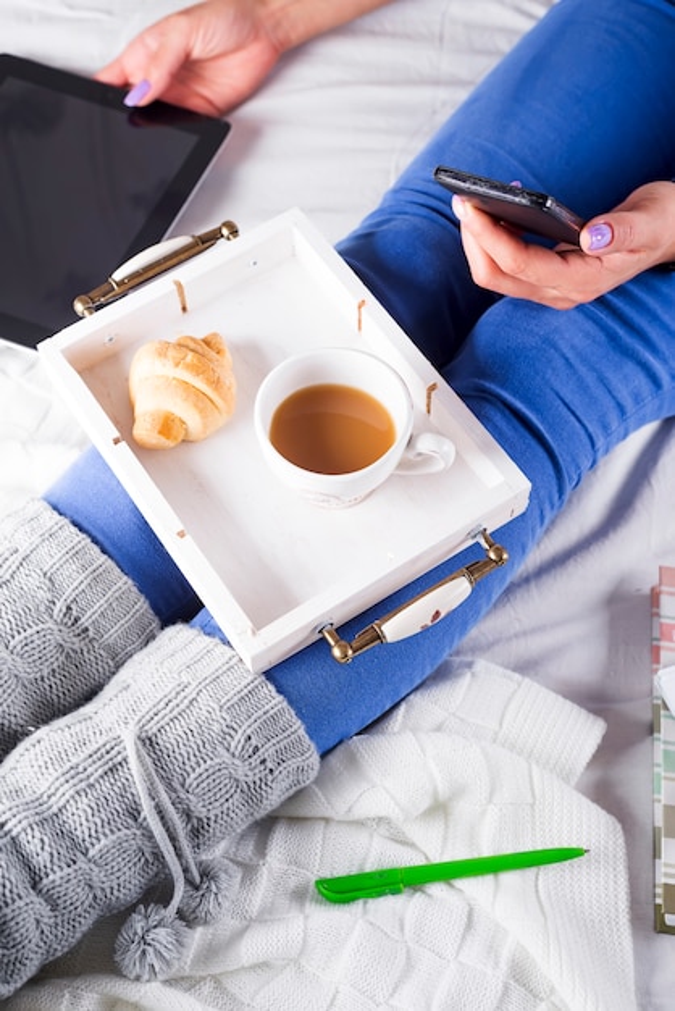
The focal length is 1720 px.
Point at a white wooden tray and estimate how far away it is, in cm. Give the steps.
Position in the image: (230, 477)
Edge pixels: (147, 288), (399, 583)
Size in the image = sqrt((399 - 147)^2 + (583 - 288)^2) = 388 px
Real size: about 20.5 cm
Depth = focal length * real size / size in the image = 1720 * 20.5 / 388 = 90.9 cm
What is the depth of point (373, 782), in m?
0.95
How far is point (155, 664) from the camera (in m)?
0.89
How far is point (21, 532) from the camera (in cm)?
90.8
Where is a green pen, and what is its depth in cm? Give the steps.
Position in the image: (438, 872)
Edge pixels: (318, 892), (586, 850)
Size in the image = sqrt((586 - 318)^2 + (892 - 850)^2) = 271 px
Real size: about 14.6 cm
Depth = focal length * real size / size in the image = 1720 * 14.6 / 271 = 92.7 cm
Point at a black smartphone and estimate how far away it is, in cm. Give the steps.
Position in the image: (515, 205)
Edge pixels: (435, 171), (578, 231)
Size in the image = sqrt((578 - 435)^2 + (231 - 171)^2) = 155 px
Real size: about 7.9 cm
Depth = focal length * real size / size in the image = 1720 * 7.9 / 155 = 87.7 cm
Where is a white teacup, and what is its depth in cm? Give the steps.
Position in the image: (356, 417)
Edge pixels: (255, 399), (452, 461)
Size in the image = sqrt((452 - 255)^2 + (461 - 399)^2) = 207 px
Real size: about 10.6 cm
Depth = focal length * real size / size in the image = 1720 * 10.6 / 207 = 88.1 cm
